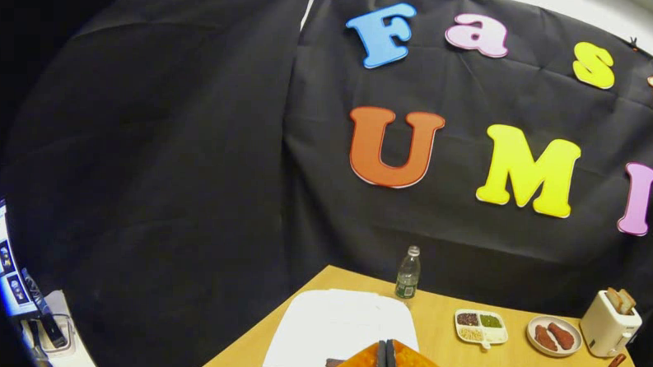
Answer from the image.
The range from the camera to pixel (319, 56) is 91.9 centimeters.
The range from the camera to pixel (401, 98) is 81.1 centimeters.
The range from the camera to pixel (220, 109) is 75.5 centimeters.
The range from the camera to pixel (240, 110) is 81.1 centimeters.
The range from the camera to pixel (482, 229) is 70.4 centimeters.
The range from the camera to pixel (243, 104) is 81.6 centimeters.
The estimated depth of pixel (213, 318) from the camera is 76.6 centimeters.
